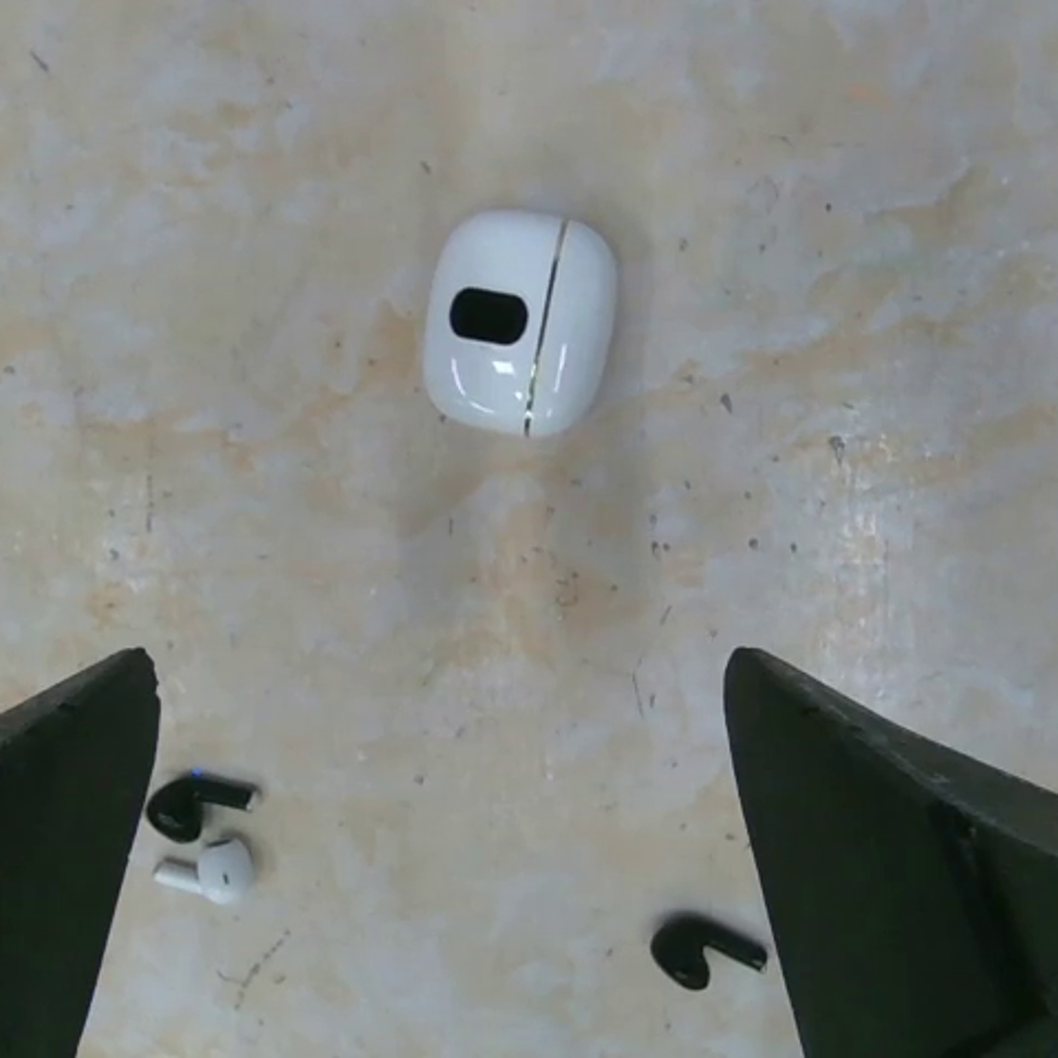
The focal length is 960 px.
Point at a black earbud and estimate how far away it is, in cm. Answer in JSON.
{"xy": [175, 805], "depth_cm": 27.4}
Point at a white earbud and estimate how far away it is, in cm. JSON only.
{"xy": [221, 871], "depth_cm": 27.0}
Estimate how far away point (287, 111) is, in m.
0.251
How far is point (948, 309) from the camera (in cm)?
23.3
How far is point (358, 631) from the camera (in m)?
0.267
